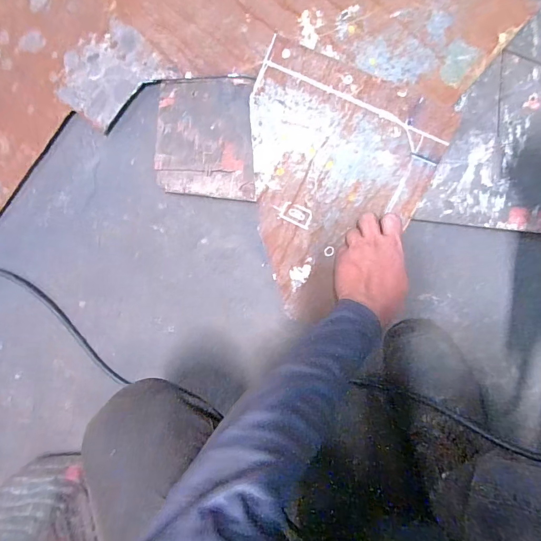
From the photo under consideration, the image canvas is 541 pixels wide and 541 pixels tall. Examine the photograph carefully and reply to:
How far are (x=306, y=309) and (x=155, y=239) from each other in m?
0.255

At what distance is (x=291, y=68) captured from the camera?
0.498 metres

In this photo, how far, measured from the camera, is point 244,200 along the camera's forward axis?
0.538m

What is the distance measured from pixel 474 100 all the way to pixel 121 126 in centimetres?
49.7

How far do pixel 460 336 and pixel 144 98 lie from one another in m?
0.574

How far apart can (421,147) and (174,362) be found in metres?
0.477

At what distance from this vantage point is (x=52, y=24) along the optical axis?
545mm

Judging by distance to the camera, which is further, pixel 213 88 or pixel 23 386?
pixel 23 386

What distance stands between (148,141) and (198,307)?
25.8 centimetres

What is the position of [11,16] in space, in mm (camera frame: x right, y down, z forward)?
(-384, -376, 547)

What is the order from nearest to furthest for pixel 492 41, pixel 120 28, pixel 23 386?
pixel 492 41 < pixel 120 28 < pixel 23 386

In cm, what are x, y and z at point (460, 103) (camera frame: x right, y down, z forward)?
(25.3, -22.2, 49.2)

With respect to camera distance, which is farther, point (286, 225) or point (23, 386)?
point (23, 386)

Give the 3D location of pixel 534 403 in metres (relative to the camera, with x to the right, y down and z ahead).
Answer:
(0.378, 0.190, 0.528)

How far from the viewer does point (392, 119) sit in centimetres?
49.6

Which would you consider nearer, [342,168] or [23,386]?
[342,168]

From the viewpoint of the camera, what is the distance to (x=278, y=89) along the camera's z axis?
50.6 cm

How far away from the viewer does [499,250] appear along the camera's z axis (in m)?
0.512

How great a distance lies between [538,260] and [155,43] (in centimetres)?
61.5

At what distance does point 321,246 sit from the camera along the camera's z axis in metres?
0.530

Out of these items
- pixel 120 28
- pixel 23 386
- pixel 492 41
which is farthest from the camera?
pixel 23 386

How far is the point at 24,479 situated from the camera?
56.7 centimetres

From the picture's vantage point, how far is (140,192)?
562 mm
